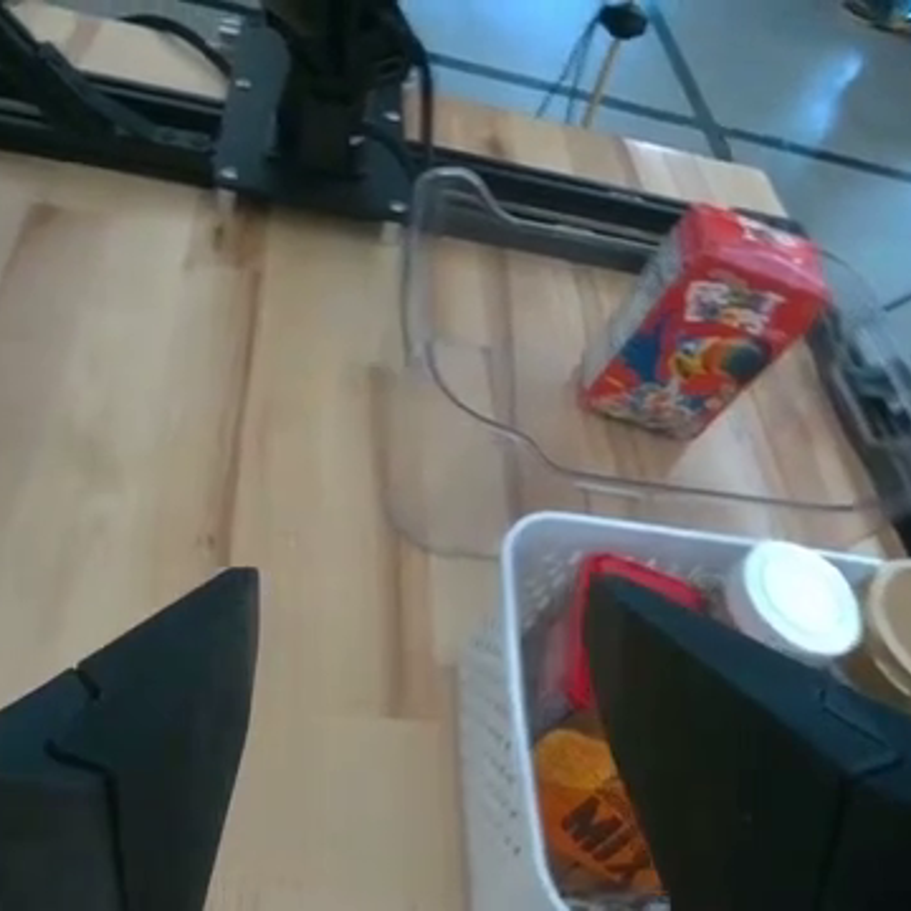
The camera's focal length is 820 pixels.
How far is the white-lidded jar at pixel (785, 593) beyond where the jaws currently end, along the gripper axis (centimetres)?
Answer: 15.6 centimetres
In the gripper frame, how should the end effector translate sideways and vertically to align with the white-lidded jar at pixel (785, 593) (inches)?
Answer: Right by 5.4 inches, down by 3.5 inches
